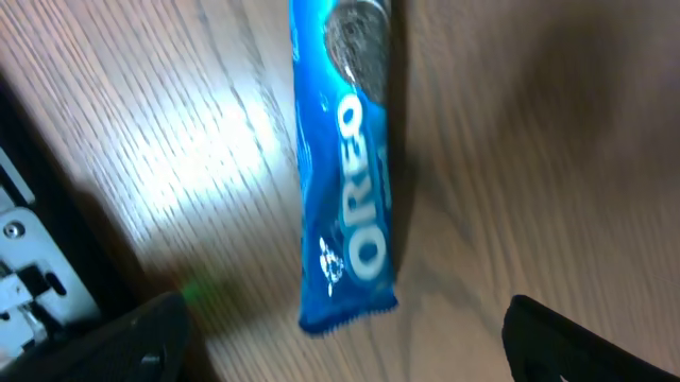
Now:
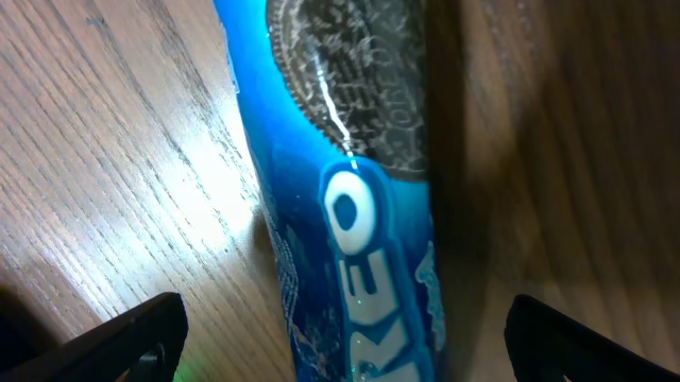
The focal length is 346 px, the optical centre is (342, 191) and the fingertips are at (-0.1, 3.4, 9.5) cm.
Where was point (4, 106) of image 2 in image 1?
[125, 61]
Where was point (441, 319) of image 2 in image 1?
[388, 187]
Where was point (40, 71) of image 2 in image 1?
[157, 42]
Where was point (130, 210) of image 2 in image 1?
[197, 136]
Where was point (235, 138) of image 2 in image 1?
[276, 95]
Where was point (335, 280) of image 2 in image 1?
[337, 152]
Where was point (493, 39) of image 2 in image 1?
[422, 54]
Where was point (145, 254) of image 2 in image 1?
[203, 170]
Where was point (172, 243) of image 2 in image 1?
[223, 161]
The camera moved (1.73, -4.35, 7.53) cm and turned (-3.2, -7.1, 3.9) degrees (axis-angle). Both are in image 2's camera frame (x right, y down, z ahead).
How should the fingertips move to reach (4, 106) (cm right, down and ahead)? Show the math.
In image 1: (125, 61)
Lens distortion: small
With the camera's turn undone = (125, 61) rotated by (3.2, 7.1, -3.9) degrees = (169, 61)
Parallax in x = 169 - 4 = 165 px
Pixels from centre = 169 - 342 = -173 px
Depth = (focal length * move right - pixels from centre * move ahead) / parallax = (346 * 1.73 - (-173) * 7.53) / 165 = (598.58 - (-1302.69)) / 165 = 1901.27 / 165 = 11.5 cm
Right of the camera = (x - centre x) * depth / focal length = (4 - 342) * 11.5 / 346 = -11.2 cm
Down from the camera = (y - centre y) * depth / focal length = (106 - 191) * 11.5 / 346 = -2.8 cm
Offset = (right, down, depth) - fingertips = (-11.2, -2.8, 11.5) - (-0.1, 3.4, 9.5) = (-11.1, -6.2, 2.0) cm
Between the fingers? no
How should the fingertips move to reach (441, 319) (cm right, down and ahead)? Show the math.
In image 1: (388, 187)
Lens distortion: small
With the camera's turn undone = (388, 187) rotated by (3.2, 7.1, -3.9) degrees = (432, 163)
Parallax in y = 163 - 319 = -156 px
Pixels from centre = 163 - 191 = -28 px
Depth = (focal length * move down - pixels from centre * move ahead) / parallax = (346 * (-4.35) - (-28) * 7.53) / (-156) = (-1505.1 - (-210.84)) / (-156) = -1294.26 / (-156) = 8.3 cm
Right of the camera = (x - centre x) * depth / focal length = (441 - 342) * 8.3 / 346 = 2.4 cm
Down from the camera = (y - centre y) * depth / focal length = (319 - 191) * 8.3 / 346 = 3.1 cm
Offset = (right, down, depth) - fingertips = (2.4, 3.1, 8.3) - (-0.1, 3.4, 9.5) = (2.5, -0.3, -1.2) cm
Between the fingers? maybe
